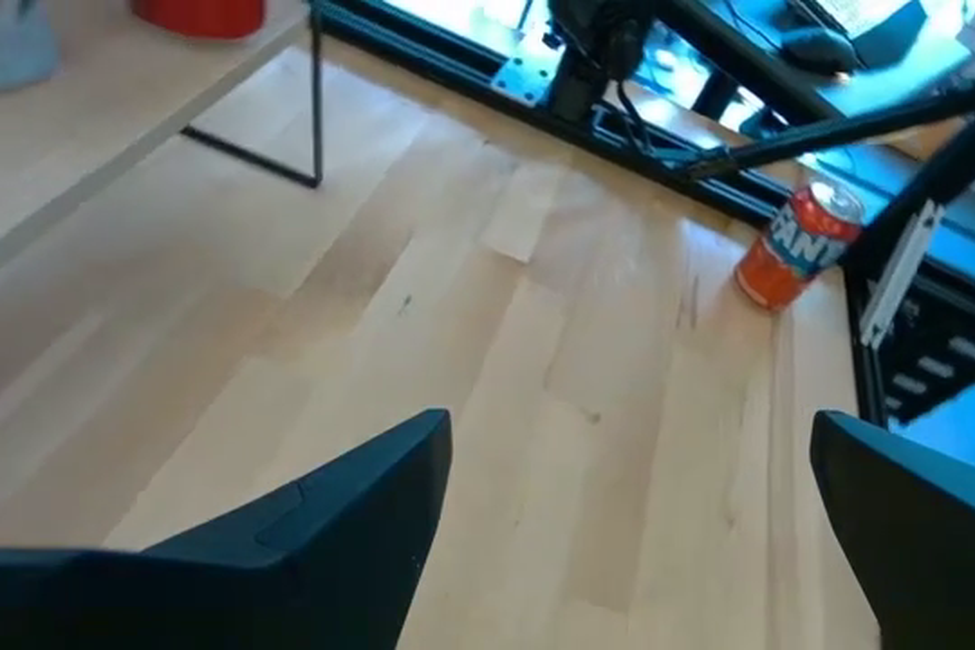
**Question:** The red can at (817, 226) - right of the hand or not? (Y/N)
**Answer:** Y

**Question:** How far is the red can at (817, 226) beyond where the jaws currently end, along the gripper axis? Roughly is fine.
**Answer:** 15 in.

